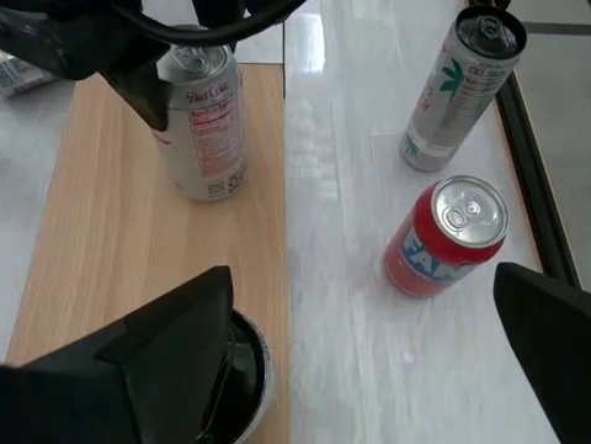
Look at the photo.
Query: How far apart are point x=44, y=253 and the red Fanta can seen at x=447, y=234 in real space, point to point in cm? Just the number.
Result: 30.0
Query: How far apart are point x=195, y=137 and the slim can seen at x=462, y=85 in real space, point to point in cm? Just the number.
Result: 20.6
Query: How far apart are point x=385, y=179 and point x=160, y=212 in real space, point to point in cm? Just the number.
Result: 22.0
